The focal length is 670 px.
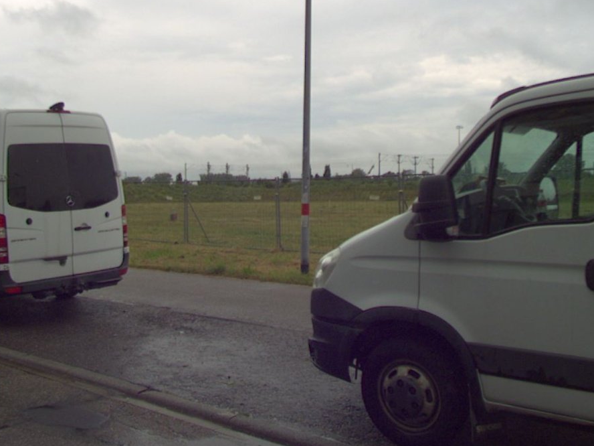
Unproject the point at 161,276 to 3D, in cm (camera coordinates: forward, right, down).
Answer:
(1220, -253, 96)

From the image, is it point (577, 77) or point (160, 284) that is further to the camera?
point (160, 284)

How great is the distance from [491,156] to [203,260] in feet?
35.8

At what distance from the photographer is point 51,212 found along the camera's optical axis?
782 centimetres

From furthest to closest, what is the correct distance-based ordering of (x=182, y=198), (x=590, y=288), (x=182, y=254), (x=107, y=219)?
(x=182, y=198) → (x=182, y=254) → (x=107, y=219) → (x=590, y=288)

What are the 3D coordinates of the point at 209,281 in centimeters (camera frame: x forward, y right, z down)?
(1168, -156, 99)

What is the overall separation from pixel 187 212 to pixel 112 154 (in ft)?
35.1

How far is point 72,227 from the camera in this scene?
317 inches

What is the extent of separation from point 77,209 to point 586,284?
6236 millimetres

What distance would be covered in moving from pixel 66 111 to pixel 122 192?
130 cm

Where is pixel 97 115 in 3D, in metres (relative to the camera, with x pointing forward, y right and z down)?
(8.55, -2.64, -1.38)

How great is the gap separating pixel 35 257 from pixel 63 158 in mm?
1258

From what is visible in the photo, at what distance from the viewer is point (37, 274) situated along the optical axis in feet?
25.1

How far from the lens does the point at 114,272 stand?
8.55m

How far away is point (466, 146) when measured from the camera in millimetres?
3959

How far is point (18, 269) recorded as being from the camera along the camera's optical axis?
7557mm

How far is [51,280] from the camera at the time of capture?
7.85 m

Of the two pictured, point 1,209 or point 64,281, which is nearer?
point 1,209

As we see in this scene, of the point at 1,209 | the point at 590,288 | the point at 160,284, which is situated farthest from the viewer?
the point at 160,284

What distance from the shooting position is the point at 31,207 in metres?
7.71

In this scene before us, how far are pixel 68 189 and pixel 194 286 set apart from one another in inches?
131

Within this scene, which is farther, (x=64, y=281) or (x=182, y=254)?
(x=182, y=254)

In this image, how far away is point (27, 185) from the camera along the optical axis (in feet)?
25.1
